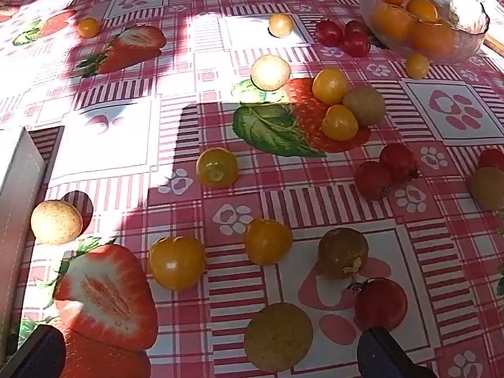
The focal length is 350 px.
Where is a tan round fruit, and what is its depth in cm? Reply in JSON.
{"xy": [280, 332], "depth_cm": 12.0}
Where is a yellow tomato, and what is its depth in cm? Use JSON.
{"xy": [178, 257], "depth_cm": 14.1}
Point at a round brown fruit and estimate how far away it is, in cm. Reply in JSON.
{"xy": [270, 72], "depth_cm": 20.8}
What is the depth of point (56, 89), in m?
0.262
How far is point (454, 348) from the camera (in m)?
0.123
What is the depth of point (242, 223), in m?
0.172
